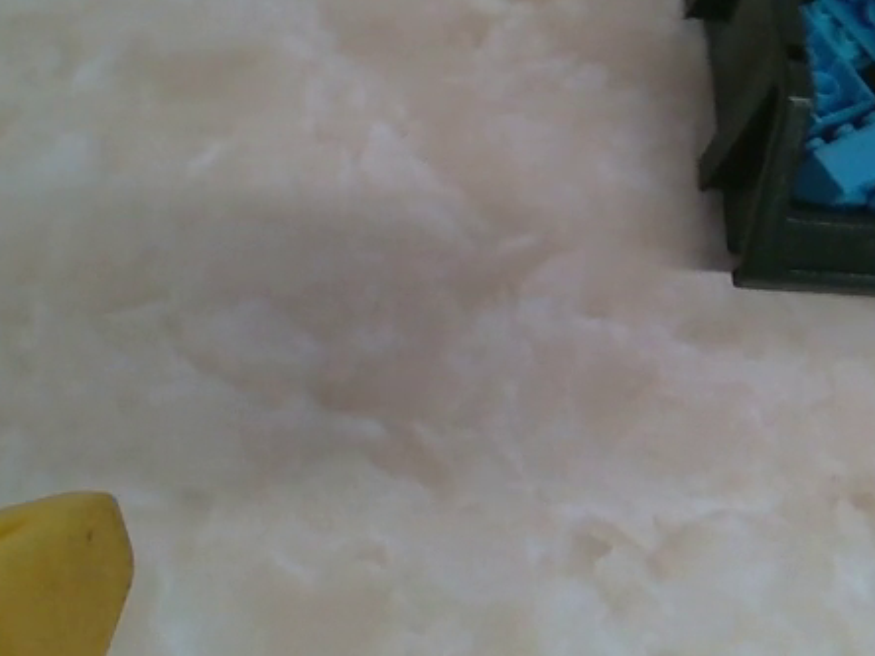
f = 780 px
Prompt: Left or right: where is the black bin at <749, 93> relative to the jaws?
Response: right

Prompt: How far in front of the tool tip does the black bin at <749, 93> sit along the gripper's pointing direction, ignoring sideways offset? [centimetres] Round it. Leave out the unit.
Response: 19

